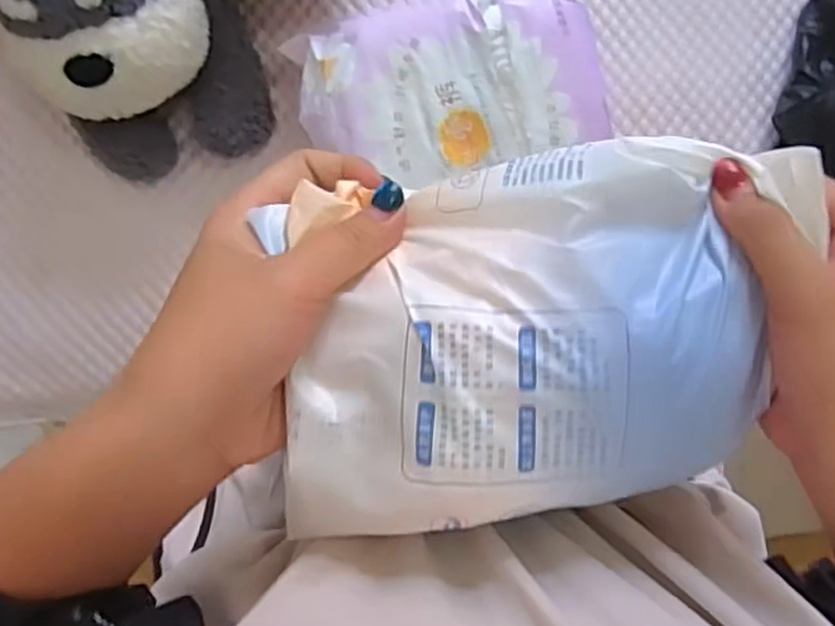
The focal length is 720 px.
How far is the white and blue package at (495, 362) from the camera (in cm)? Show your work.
Opposite edges: (287, 383), (768, 380)
Real size ≈ 17.0 cm
Apparent size = √((768 - 287)² + (383 - 380)²) = 481 px
Depth = focal length · real size / apparent size = 720 · 17.0 / 481 = 25.4 cm
